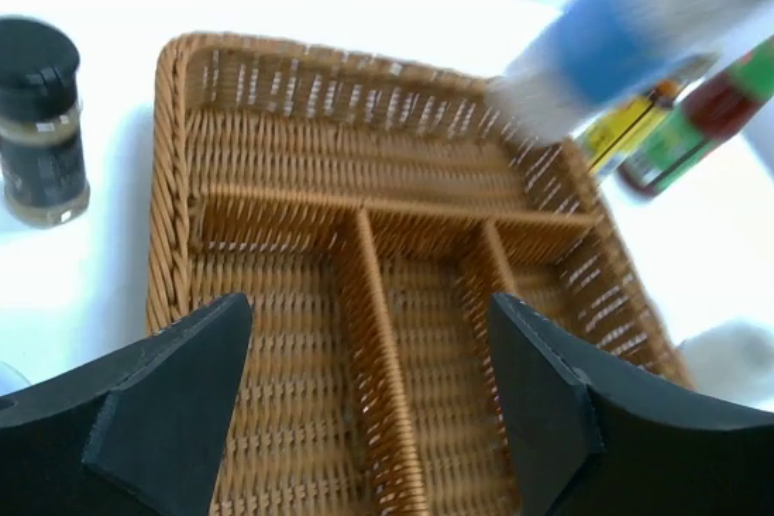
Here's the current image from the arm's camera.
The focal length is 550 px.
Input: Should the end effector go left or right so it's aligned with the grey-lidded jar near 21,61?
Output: left
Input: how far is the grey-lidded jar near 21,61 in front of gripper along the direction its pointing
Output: about 0.114 meters
